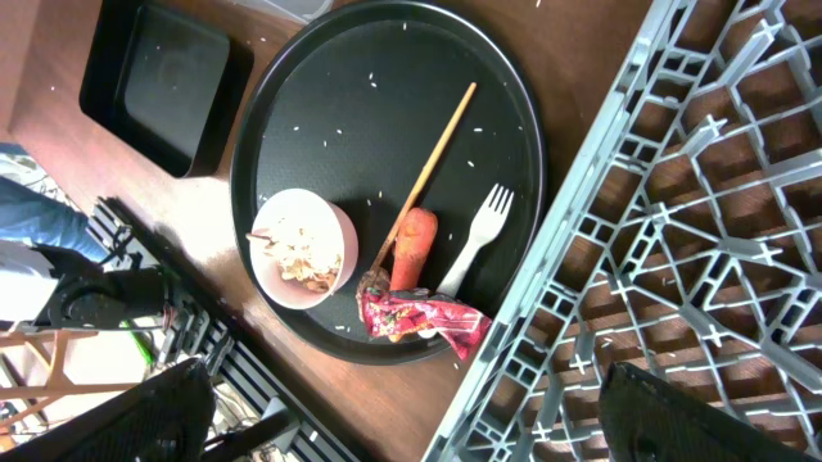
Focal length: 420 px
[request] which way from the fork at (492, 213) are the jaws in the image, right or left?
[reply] left
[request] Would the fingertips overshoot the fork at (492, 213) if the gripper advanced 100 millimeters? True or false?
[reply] false
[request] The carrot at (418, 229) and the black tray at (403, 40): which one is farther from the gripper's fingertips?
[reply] the black tray
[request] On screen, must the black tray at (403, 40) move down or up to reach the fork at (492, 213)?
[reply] down
